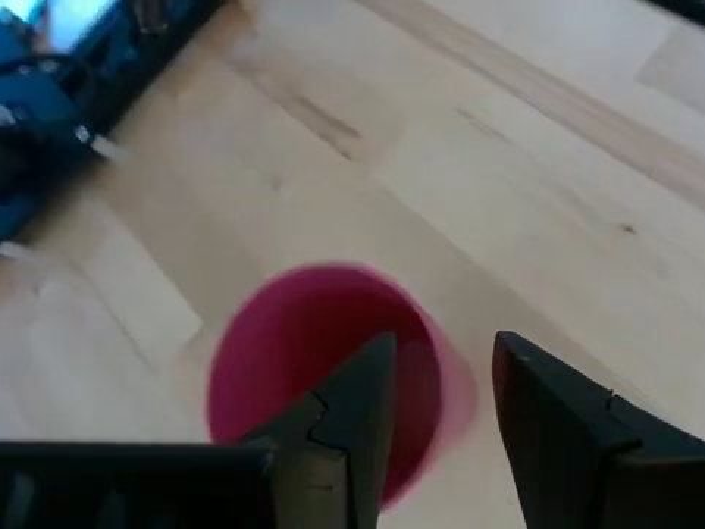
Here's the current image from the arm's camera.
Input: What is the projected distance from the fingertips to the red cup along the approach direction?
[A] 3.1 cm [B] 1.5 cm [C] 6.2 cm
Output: C
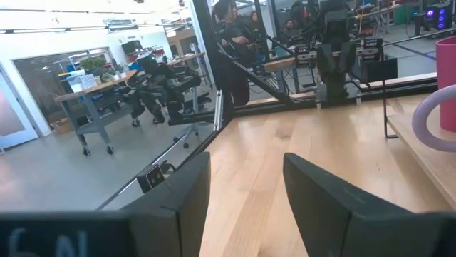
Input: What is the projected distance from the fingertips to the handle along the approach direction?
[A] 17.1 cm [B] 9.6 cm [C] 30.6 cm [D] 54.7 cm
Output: A
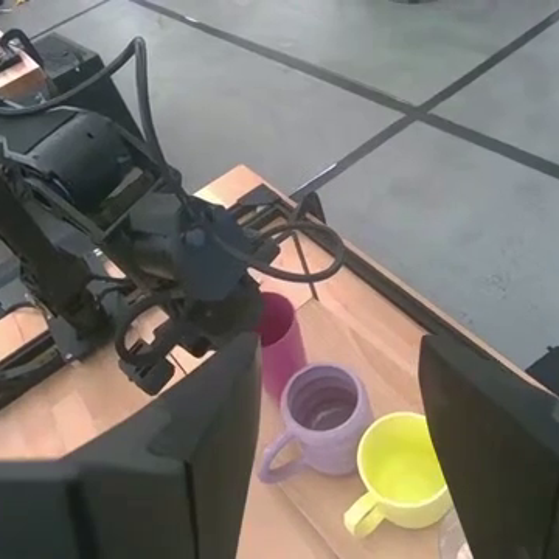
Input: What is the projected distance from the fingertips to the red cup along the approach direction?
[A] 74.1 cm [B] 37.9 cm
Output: B
